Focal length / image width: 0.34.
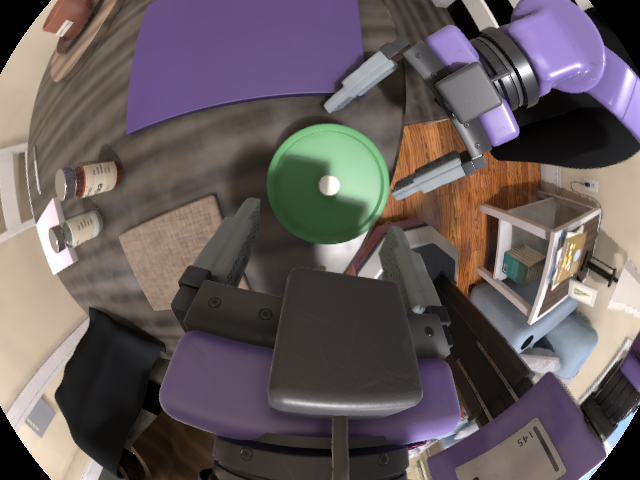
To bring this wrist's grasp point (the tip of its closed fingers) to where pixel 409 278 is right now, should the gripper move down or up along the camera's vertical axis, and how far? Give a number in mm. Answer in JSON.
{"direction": "down", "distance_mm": 30}

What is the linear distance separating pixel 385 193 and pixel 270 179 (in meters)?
0.09

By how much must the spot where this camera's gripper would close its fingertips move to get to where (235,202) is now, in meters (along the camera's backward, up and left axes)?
(-0.077, 0.034, 0.100)

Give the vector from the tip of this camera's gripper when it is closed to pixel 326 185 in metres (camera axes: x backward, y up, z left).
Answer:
(0.001, 0.031, -0.002)

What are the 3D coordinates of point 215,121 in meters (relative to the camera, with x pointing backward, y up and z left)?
(-0.202, 0.135, 0.119)

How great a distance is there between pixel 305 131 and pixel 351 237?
0.09 metres

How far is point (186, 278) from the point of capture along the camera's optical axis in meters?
0.08

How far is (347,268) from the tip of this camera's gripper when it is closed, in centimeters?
12.3

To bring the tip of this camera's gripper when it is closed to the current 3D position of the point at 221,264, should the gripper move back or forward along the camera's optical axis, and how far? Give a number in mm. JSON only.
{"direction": "back", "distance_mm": 67}

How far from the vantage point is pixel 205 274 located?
0.08 m

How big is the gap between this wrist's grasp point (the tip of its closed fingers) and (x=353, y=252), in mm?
110

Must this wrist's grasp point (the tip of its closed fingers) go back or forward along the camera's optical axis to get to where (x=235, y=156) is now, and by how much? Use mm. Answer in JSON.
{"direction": "forward", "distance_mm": 59}

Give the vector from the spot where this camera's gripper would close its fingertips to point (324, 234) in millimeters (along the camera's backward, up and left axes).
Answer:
(-14, -5, -1)

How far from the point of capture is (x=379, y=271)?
0.84 meters

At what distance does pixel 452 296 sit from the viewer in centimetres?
72.4

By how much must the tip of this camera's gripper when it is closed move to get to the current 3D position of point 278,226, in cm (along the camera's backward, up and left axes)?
(-8.8, 0.6, 5.0)

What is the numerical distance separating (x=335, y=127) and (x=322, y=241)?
88mm

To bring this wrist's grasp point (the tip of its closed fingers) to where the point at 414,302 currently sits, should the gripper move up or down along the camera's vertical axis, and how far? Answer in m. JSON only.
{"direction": "down", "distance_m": 0.040}

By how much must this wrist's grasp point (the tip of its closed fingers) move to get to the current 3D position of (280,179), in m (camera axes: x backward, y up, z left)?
(0.001, 0.036, 0.032)

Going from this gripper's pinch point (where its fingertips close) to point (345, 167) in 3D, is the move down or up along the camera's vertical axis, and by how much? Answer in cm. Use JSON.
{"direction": "up", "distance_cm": 4.5}
